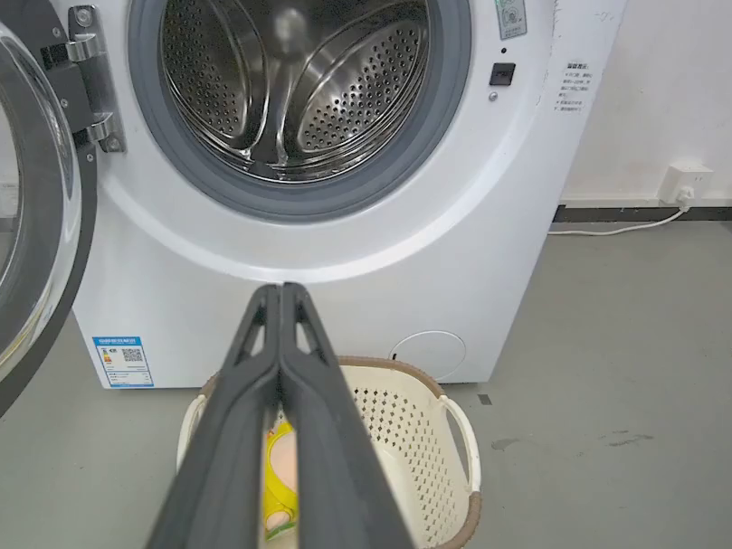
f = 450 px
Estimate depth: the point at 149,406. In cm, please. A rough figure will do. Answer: About 64 centimeters.
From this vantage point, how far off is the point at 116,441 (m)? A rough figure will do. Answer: Its depth is about 0.59 meters.
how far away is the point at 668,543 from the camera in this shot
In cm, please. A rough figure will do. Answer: It's roughly 59 centimeters from the lens.
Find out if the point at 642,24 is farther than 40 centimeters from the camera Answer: yes
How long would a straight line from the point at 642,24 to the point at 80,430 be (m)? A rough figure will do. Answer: Close to 1.30 meters.
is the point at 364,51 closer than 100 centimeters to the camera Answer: yes
